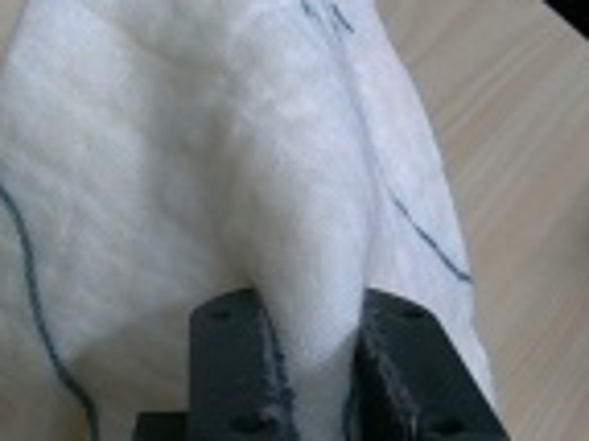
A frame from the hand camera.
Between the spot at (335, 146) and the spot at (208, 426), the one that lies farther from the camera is the spot at (335, 146).
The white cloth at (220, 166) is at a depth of 10.2 cm.
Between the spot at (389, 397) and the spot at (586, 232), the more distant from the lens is the spot at (586, 232).
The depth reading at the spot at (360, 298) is 9.7 cm.
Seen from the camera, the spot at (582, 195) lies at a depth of 33.7 cm.
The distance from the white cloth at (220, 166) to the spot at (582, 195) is 26.1 cm.
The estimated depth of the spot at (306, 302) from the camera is 9.4 cm.
